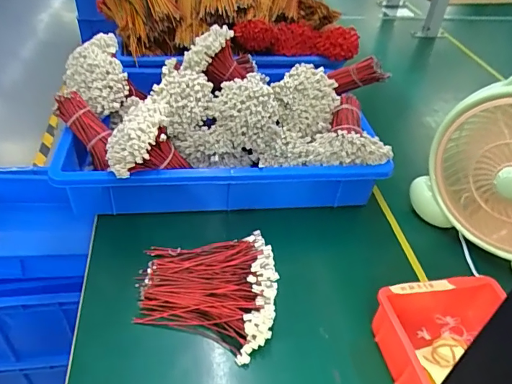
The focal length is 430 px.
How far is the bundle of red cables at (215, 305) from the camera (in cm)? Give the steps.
Opposite edges: (137, 287), (277, 287)
Real span ≈ 15.2 cm
Apparent span = 277 - 137 = 140 px
Depth = focal length · real span / apparent span = 430 · 15.2 / 140 = 46.7 cm
